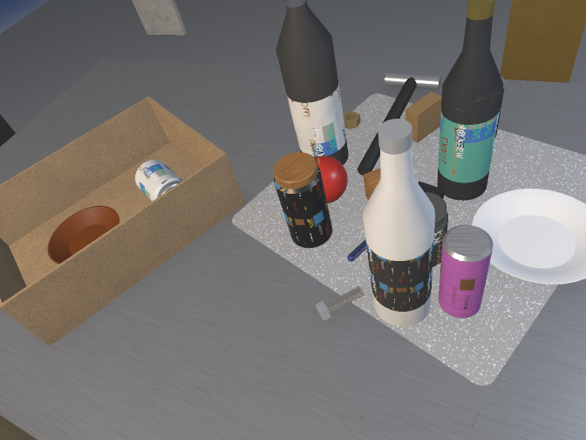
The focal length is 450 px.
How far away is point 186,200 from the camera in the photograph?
73.0 centimetres

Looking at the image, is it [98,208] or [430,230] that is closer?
[430,230]

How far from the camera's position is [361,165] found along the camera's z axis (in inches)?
31.16

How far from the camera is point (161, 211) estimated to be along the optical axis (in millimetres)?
709

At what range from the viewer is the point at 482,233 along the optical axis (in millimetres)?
519

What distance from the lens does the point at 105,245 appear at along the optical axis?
2.207ft

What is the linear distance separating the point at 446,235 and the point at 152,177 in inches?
20.92

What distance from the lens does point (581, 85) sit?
85.0 cm

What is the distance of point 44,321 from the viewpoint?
0.67 m

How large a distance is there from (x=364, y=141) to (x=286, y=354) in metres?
0.45

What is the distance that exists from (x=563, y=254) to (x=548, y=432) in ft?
0.80

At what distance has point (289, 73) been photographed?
2.272 feet

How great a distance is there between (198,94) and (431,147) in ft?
1.96

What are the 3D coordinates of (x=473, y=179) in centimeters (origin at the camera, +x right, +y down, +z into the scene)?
(27.4, -6.2, 69.3)

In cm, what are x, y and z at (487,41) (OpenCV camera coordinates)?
(23.5, -21.6, 55.5)

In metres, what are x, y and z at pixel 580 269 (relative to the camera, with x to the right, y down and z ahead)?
(0.371, 0.064, 0.597)

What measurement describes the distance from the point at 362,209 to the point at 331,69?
0.23 m

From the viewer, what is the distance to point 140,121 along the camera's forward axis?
92.8 cm

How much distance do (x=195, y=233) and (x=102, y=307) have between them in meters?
0.20
